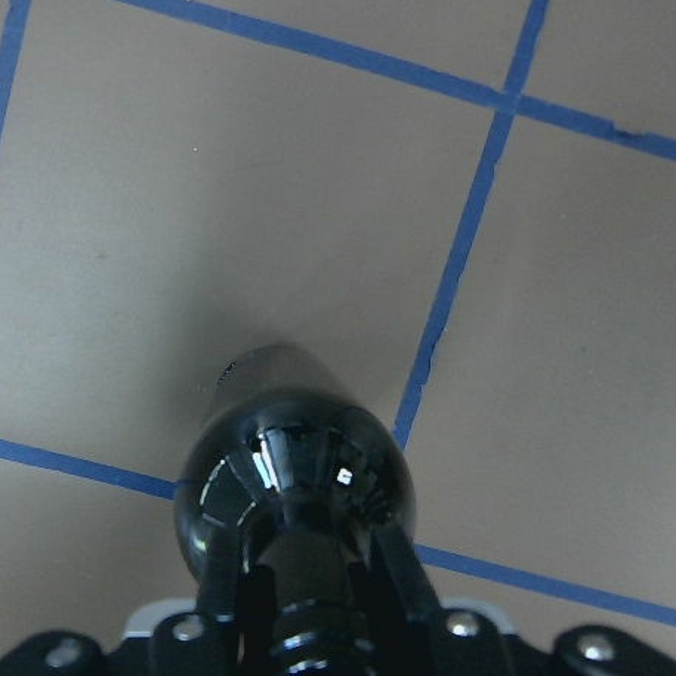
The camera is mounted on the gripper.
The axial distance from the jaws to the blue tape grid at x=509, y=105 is 0.194 m.
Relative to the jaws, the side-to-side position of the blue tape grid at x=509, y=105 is 0.115 m right.
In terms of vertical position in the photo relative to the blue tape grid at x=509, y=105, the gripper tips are further down.
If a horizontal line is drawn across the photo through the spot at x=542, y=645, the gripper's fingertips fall above it.
